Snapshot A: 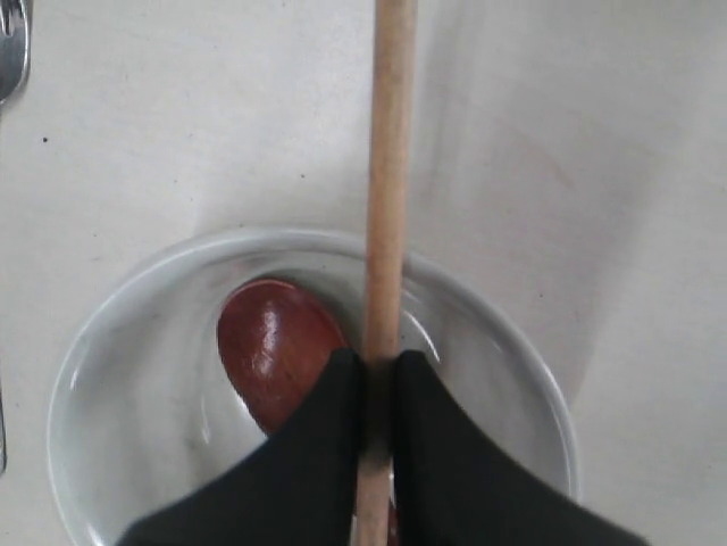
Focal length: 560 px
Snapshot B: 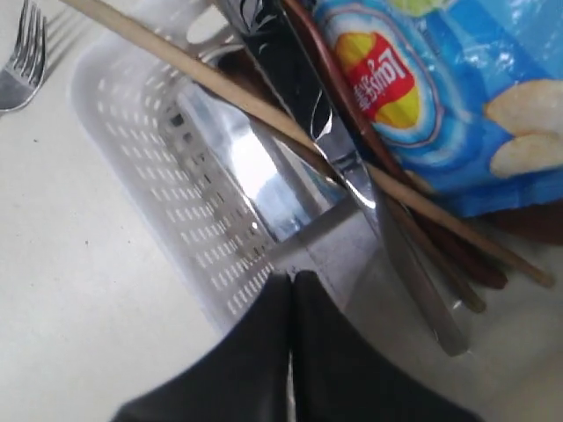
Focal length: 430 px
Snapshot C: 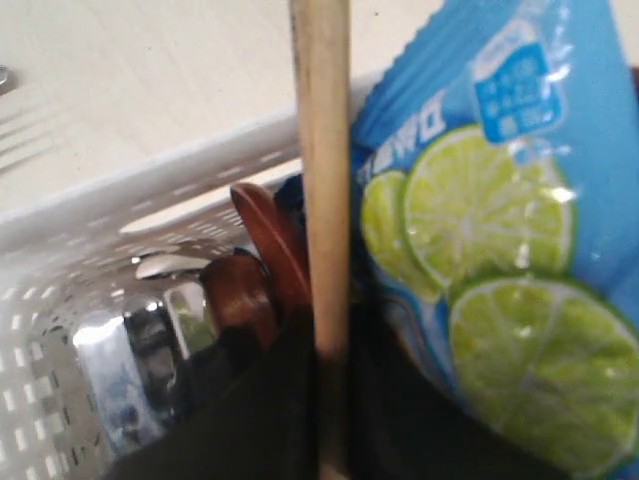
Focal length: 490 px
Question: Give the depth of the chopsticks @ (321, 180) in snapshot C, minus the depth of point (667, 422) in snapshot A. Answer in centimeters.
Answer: -10.1 centimetres.

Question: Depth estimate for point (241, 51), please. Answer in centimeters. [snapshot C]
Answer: 18.3 centimetres.

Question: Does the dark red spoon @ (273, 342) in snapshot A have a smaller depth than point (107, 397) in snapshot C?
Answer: No.

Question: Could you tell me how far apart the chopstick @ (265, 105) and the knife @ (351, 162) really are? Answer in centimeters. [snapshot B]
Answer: 3.9 centimetres.

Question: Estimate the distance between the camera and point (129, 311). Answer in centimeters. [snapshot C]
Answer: 11.4 centimetres.

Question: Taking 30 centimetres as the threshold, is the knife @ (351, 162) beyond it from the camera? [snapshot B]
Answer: No.

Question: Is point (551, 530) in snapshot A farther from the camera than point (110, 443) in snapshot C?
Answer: No.

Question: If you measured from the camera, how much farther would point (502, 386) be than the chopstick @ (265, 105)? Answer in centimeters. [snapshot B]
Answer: 5.1 centimetres.

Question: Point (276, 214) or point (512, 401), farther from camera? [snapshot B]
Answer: Point (512, 401).

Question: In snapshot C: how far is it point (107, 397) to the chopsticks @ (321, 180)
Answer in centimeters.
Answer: 7.6 centimetres.

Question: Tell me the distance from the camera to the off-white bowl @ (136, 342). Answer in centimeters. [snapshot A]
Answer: 14.8 centimetres.

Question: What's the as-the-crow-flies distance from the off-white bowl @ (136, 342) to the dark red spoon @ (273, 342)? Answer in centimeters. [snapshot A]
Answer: 3.6 centimetres.

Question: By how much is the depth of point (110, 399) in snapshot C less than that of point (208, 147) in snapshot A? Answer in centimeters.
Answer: 5.8 centimetres.

